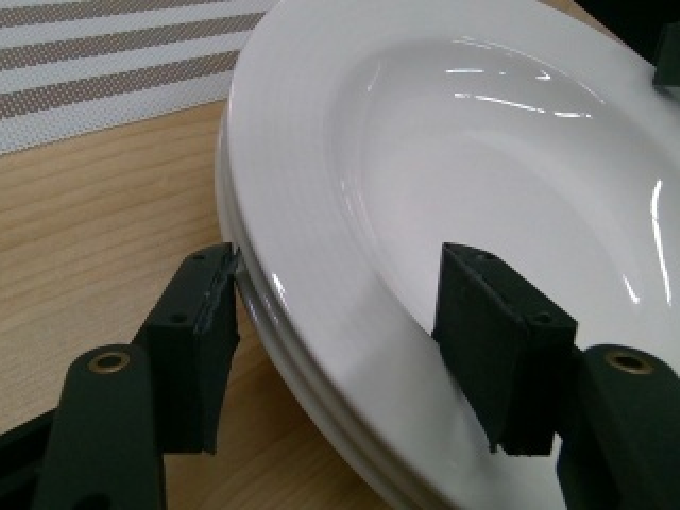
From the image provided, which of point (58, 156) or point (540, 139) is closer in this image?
point (58, 156)

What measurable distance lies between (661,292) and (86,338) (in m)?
0.199

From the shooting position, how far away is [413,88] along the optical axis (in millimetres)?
171

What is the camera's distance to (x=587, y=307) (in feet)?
0.562

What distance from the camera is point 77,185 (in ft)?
0.463

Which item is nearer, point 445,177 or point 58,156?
point 58,156

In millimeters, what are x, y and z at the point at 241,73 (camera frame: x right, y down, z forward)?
(-24, -44, 110)

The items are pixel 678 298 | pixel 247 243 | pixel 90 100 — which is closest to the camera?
pixel 247 243

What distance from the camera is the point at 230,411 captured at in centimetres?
12.4

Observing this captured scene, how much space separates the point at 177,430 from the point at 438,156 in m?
0.137

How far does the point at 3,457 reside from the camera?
5.4 centimetres

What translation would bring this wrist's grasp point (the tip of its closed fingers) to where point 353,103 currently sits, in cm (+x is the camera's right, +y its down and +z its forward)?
(0.5, -5.4, 2.8)

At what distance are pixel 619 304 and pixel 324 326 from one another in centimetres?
13.9

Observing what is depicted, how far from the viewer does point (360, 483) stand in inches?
4.99

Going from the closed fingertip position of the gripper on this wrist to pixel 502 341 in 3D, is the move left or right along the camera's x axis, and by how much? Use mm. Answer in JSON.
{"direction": "right", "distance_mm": 26}

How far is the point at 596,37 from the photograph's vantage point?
0.207 meters

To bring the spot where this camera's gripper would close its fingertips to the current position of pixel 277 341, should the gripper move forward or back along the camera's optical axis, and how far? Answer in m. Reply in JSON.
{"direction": "back", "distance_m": 0.026}

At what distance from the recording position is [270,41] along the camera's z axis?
0.406ft

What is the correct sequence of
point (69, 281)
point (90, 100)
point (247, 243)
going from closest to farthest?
1. point (247, 243)
2. point (69, 281)
3. point (90, 100)

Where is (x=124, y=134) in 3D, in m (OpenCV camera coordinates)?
(-0.077, -0.043, 0.158)

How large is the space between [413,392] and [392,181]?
88 millimetres

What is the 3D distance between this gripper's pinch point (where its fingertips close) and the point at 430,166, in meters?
0.076

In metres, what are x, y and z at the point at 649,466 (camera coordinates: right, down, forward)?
(0.032, 0.022, 0.050)

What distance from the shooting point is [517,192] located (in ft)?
0.610

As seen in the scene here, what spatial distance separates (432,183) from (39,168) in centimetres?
13.2

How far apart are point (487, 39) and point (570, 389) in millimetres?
157

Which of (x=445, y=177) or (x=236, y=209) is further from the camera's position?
(x=445, y=177)
